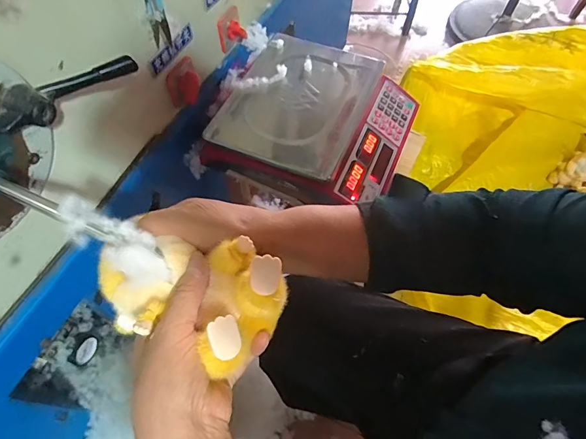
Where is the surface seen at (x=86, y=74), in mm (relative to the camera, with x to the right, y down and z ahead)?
(-211, -148, 399)

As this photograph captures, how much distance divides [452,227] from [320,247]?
0.104 m

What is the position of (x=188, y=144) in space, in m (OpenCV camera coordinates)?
(-0.178, -0.128, 0.663)

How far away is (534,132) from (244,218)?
1.291 meters

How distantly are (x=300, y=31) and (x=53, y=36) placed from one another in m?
1.366

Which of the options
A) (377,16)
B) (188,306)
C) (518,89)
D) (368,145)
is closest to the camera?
(188,306)

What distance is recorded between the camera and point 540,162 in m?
1.235

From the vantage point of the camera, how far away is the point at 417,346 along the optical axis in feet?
1.450

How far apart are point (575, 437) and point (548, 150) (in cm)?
132.3

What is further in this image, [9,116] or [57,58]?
[57,58]

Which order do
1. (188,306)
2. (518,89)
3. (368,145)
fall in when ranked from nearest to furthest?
(188,306)
(368,145)
(518,89)

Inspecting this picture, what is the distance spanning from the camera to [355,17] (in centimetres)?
158.1

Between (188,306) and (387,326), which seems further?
(387,326)

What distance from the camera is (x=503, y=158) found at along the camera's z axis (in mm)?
1185

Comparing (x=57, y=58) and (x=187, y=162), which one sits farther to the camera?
(x=187, y=162)

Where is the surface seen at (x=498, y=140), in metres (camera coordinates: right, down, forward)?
(0.644, -0.246, 1.200)

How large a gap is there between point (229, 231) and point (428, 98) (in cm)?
123.2

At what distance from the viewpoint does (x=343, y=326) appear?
1.489 ft

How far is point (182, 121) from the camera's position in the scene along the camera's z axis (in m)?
0.634

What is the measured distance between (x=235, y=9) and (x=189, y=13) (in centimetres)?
13.2

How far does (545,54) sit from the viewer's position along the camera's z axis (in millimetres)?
1237

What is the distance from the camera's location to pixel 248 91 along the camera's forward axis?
2.244 ft

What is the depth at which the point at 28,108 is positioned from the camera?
36.4 centimetres
